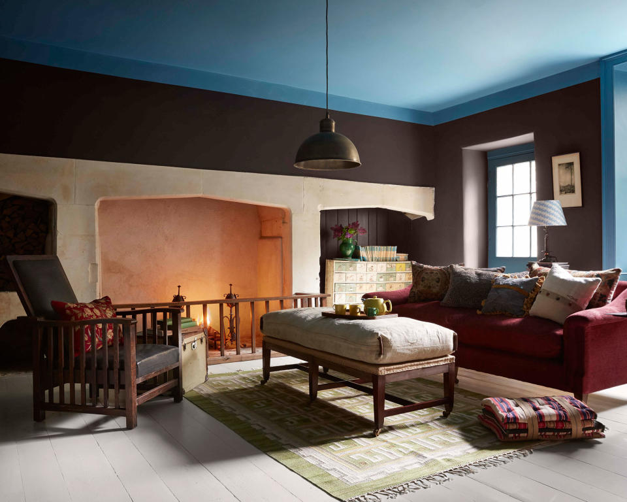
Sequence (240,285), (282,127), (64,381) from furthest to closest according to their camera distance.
1. (240,285)
2. (282,127)
3. (64,381)

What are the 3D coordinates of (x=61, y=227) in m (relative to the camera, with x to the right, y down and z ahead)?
(-2.56, -0.24, 5.34)

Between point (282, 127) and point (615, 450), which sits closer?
point (615, 450)

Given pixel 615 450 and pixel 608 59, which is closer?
pixel 615 450

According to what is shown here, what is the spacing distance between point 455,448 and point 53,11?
467cm

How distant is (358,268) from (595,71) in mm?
3626

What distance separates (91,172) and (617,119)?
221 inches

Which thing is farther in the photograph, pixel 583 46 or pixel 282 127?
pixel 282 127

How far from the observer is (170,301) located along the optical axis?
24.2 ft

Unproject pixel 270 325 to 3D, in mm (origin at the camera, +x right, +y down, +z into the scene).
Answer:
(-353, 612, 4352)

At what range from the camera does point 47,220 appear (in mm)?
5703

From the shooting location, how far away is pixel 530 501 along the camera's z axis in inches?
90.7

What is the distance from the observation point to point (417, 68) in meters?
5.99

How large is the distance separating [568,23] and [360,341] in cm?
372

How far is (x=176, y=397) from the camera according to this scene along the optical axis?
3.91 meters

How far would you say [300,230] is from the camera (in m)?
6.71

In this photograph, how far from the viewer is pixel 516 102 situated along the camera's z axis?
668 cm

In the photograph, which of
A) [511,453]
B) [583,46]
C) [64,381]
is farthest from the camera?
[583,46]

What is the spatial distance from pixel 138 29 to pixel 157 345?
3.01m

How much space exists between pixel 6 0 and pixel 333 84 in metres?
3.55

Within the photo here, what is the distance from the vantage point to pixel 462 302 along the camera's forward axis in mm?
4785

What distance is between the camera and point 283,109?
21.7 ft

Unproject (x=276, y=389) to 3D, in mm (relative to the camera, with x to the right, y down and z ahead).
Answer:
(-298, 1116, 4262)
